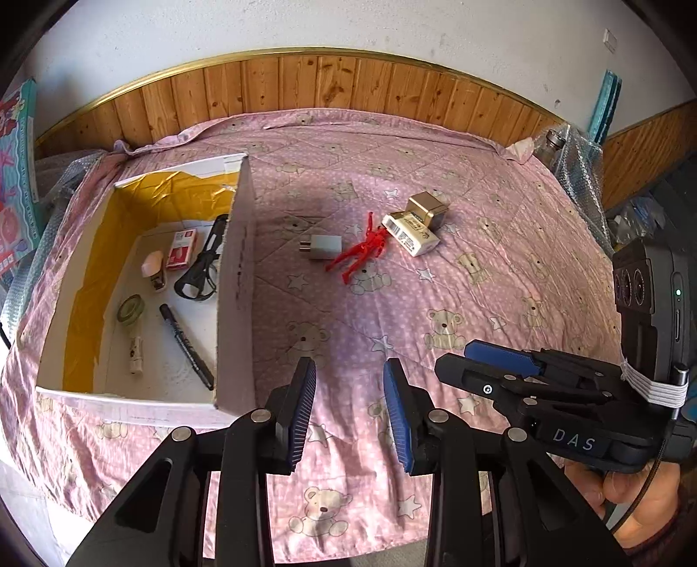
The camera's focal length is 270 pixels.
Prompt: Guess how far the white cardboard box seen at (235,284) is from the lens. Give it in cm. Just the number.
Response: 22.9

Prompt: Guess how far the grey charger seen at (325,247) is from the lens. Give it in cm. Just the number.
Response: 35.3

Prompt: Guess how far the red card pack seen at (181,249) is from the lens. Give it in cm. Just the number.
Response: 33.1

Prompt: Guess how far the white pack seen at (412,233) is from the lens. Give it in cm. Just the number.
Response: 36.7

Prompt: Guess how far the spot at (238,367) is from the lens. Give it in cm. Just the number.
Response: 20.3

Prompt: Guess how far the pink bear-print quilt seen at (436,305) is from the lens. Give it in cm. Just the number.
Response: 34.3

